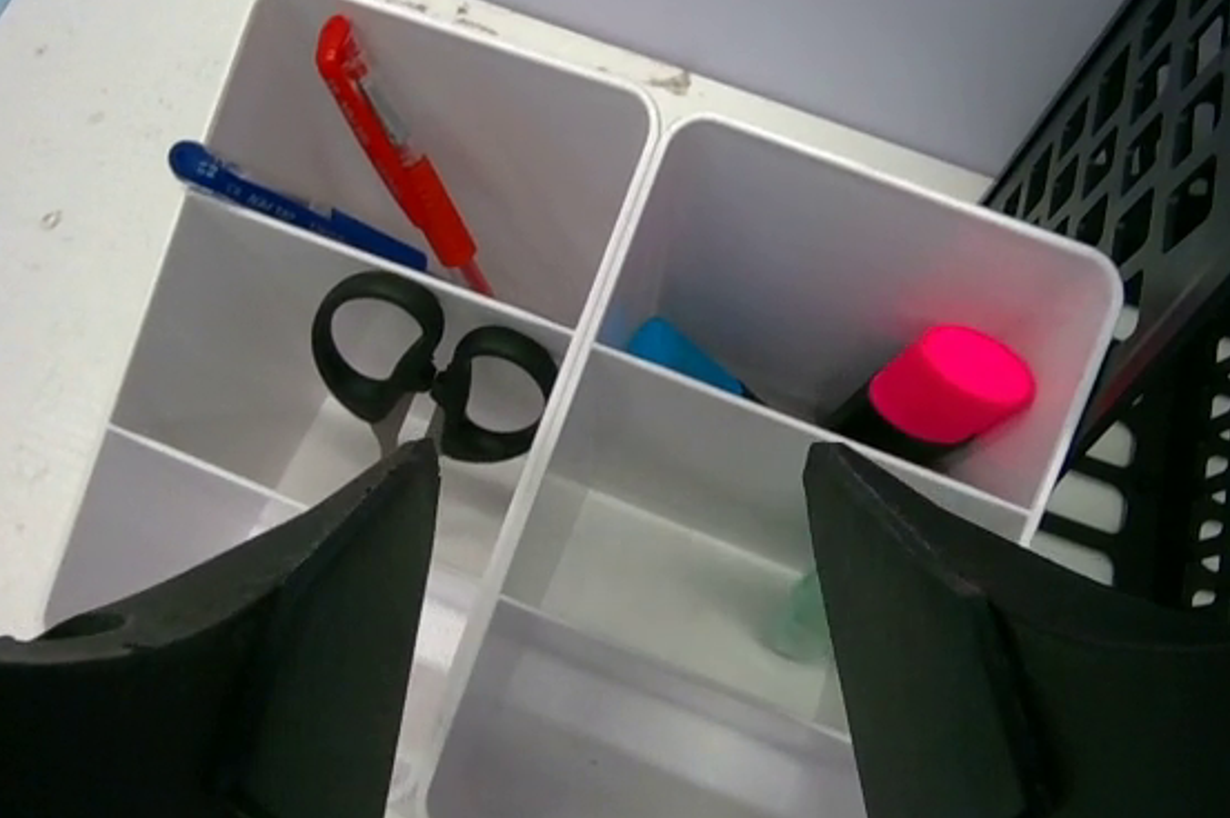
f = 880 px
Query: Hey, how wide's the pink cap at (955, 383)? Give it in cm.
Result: Best guess: 3.1 centimetres.
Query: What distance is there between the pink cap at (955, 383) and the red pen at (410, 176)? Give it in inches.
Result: ~5.3 inches
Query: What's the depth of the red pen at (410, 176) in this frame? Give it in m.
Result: Maybe 0.208 metres.
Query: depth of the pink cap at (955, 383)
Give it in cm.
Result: Depth: 19.1 centimetres.
